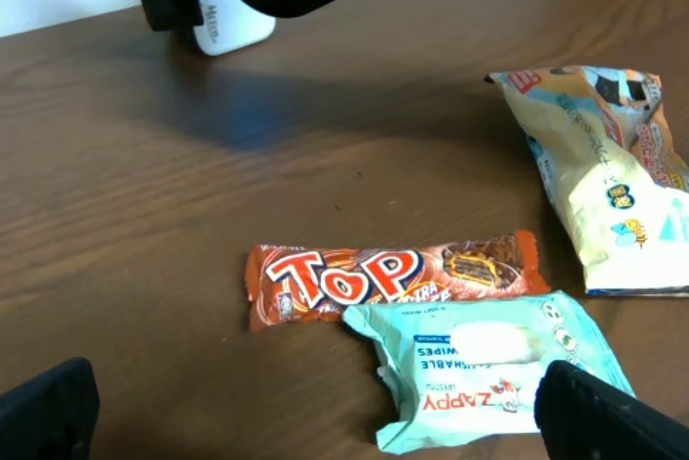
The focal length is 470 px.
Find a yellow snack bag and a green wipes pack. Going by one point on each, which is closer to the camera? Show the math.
Yellow snack bag: at (664, 243), depth ≈ 24.3 cm
Green wipes pack: at (468, 352), depth ≈ 21.0 cm
Compare the depths: 21.0 < 24.3
Answer: green wipes pack
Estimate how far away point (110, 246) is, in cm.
28.9
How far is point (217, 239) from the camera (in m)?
0.295
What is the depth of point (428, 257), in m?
0.265
